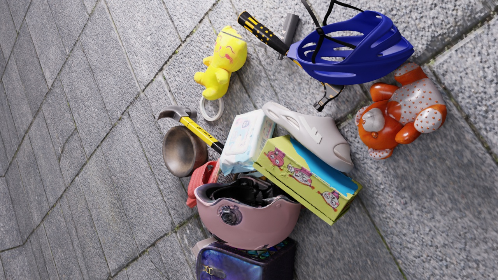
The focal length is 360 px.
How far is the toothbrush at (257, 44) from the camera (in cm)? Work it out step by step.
Edges: (221, 31), (265, 46)
Actual size across the line of sight ≈ 11.5 cm
Apparent size = √((265 − 221)² + (46 − 31)²) = 46 px
Distance from the camera = focal length × actual size ÷ apparent size = 360 × 11.5 ÷ 46 = 90.0 cm
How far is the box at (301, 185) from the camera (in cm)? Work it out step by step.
Edges: (263, 148), (349, 207)
Actual size across the line of sight ≈ 23.5 cm
Apparent size = √((349 − 263)² + (207 − 148)²) = 104 px
Distance from the camera = focal length × actual size ÷ apparent size = 360 × 23.5 ÷ 104 = 81.3 cm
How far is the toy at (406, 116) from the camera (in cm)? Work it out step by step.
Edges: (358, 135), (437, 89)
Actual size across the line of sight ≈ 17.8 cm
Apparent size = √((437 − 358)² + (135 − 89)²) = 91 px
Distance from the camera = focal length × actual size ÷ apparent size = 360 × 17.8 ÷ 91 = 70.4 cm
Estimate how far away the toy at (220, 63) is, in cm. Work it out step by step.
Edges: (239, 34), (202, 95)
Actual size across the line of sight ≈ 19.8 cm
Apparent size = √((239 − 202)² + (95 − 34)²) = 71 px
Distance from the camera = focal length × actual size ÷ apparent size = 360 × 19.8 ÷ 71 = 100.4 cm
